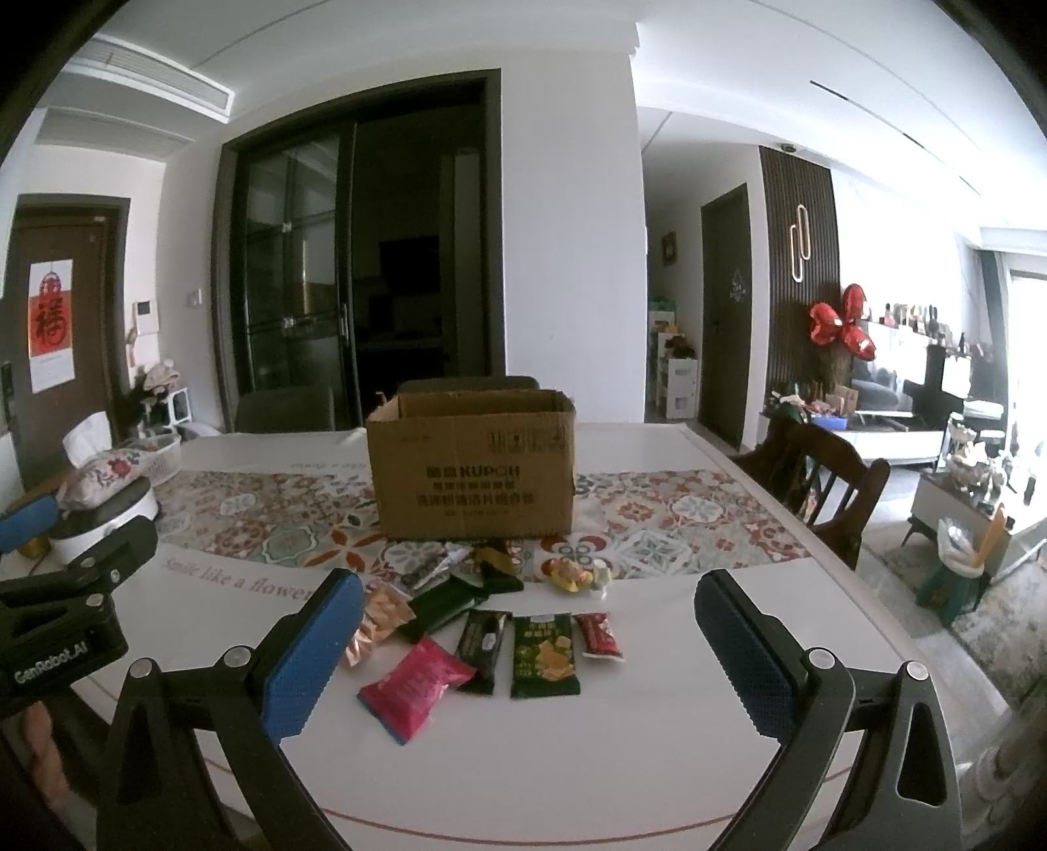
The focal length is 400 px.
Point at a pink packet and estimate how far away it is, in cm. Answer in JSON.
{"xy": [405, 696], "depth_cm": 23.2}
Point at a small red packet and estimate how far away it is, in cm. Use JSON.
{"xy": [601, 645], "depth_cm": 28.4}
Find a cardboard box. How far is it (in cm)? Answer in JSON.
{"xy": [463, 462], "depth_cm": 42.9}
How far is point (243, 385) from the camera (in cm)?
175.5
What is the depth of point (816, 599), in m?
0.316
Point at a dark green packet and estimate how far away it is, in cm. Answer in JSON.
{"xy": [485, 628], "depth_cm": 31.3}
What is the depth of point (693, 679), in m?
0.257
